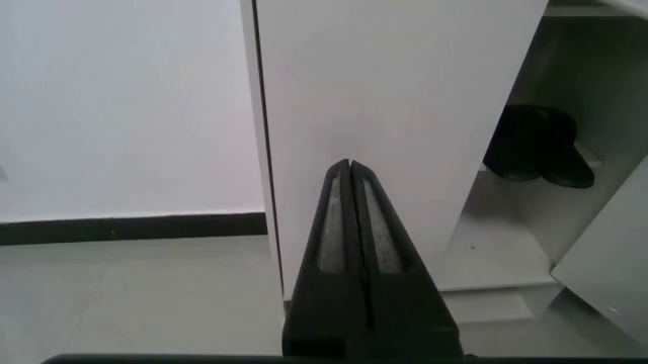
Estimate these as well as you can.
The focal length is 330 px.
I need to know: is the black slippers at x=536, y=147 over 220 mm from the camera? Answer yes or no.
yes
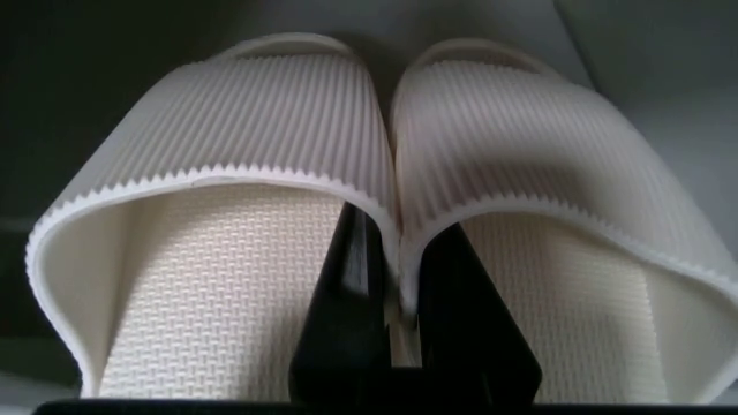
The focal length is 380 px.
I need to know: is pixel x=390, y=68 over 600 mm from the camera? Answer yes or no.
no
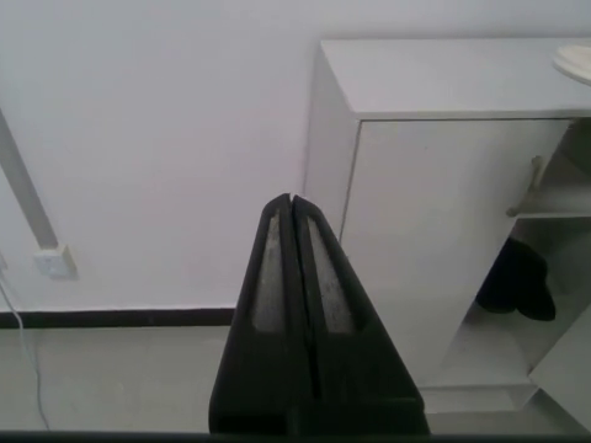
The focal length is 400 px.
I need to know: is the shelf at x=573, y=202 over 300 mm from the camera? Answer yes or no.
yes
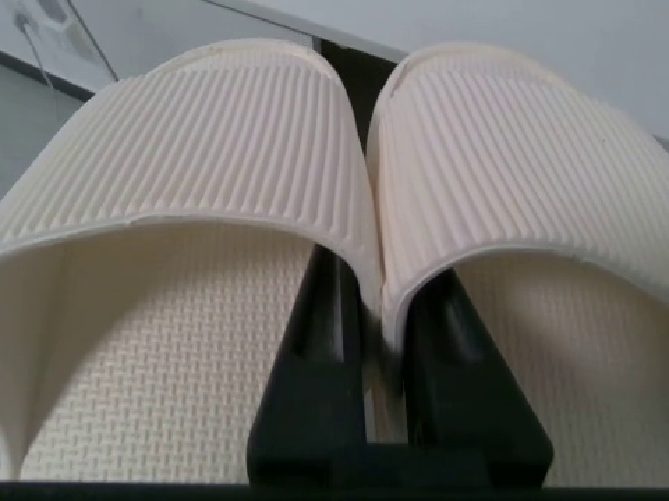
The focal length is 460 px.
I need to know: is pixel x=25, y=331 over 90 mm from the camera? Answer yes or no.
yes
